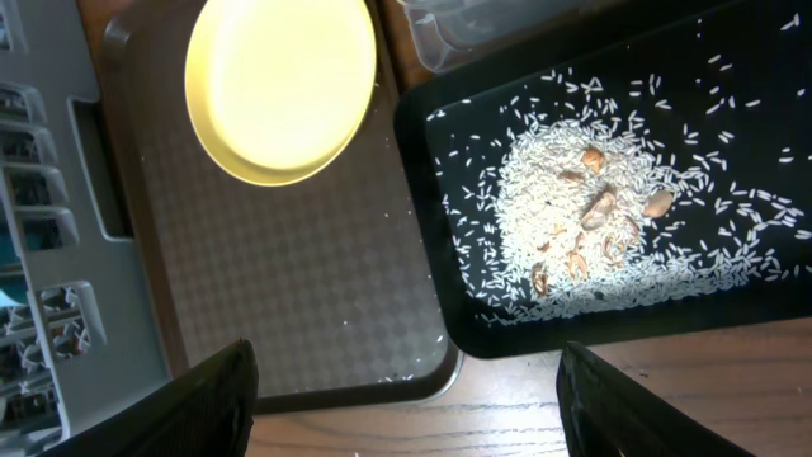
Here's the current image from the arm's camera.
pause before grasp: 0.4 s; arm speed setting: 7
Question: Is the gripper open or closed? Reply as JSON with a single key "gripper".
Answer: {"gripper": "open"}

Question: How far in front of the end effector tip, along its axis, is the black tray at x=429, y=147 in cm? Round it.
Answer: 24

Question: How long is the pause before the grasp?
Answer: The pause before the grasp is 0.4 seconds.

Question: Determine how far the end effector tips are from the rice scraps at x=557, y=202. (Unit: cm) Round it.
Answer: 22

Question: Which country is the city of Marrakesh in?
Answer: Marrakesh is in Morocco.

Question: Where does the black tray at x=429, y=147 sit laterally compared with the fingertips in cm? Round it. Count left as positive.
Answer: -2

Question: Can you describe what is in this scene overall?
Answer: A black tray with white grains of rice and some brown, shell-like pieces scattered in it sits on a wooden surface. Beside it is a dark brown tray holding a pale yellow bowl, with a few stray grains around. A grey slotted plastic container is on the left, and part of a clear container shows at the top.

